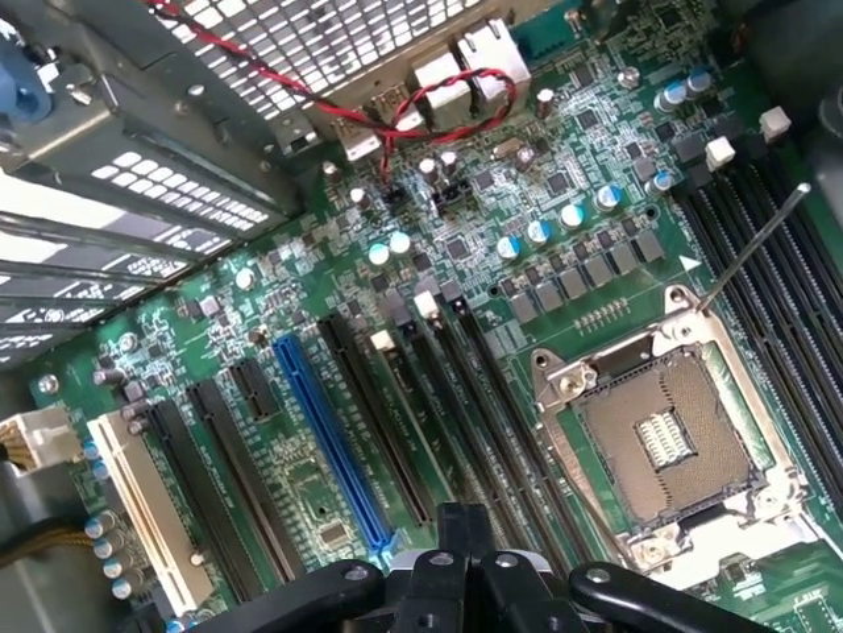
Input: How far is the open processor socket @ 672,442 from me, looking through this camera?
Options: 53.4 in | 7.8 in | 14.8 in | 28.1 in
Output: 7.8 in
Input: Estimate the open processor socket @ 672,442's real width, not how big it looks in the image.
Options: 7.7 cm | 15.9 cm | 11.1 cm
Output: 7.7 cm
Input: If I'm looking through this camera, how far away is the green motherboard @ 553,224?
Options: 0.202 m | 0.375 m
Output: 0.202 m
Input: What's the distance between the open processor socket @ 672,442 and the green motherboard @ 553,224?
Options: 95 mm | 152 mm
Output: 95 mm
